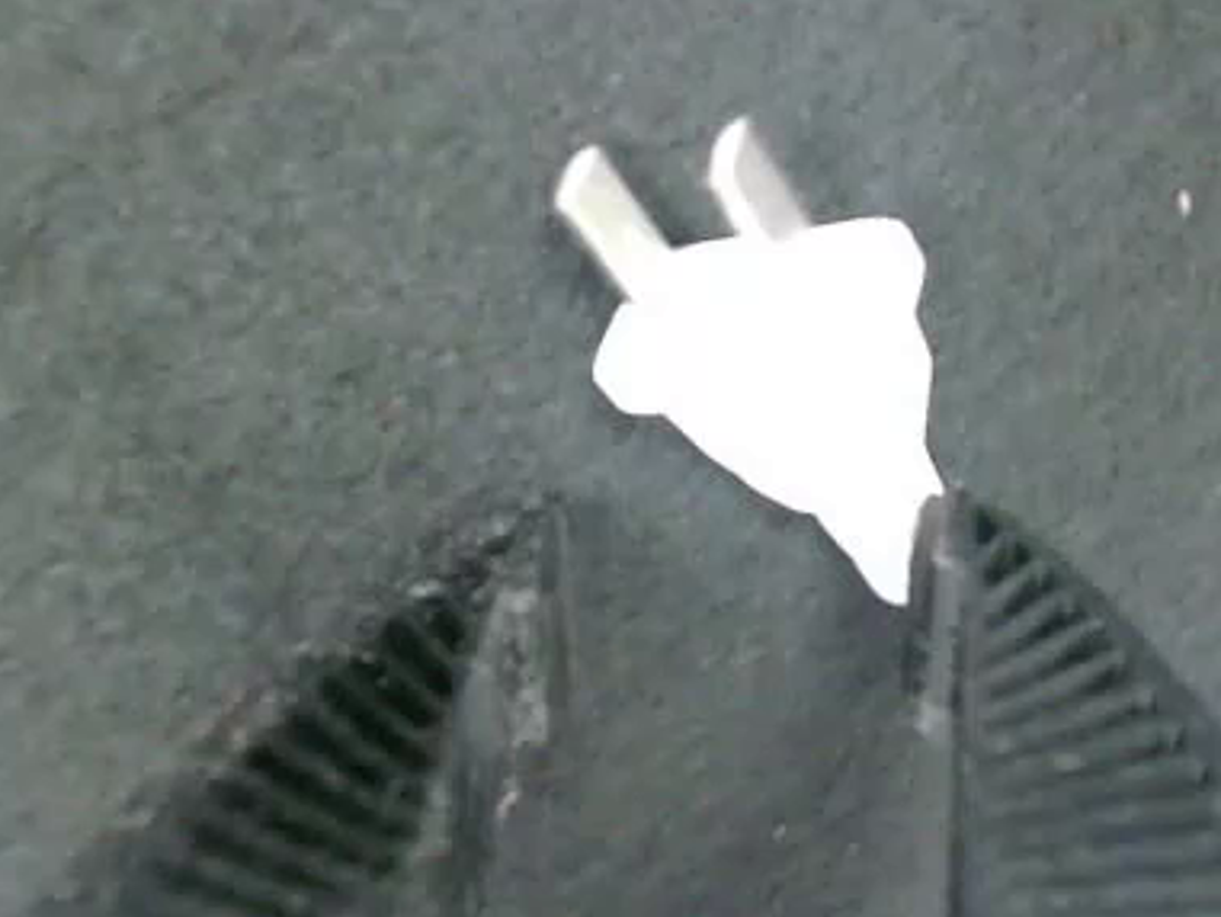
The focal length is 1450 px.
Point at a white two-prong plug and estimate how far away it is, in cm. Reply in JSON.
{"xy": [764, 331], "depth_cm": 12.8}
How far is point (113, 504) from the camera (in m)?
0.115
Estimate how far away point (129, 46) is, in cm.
10.2
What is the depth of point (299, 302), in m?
0.114
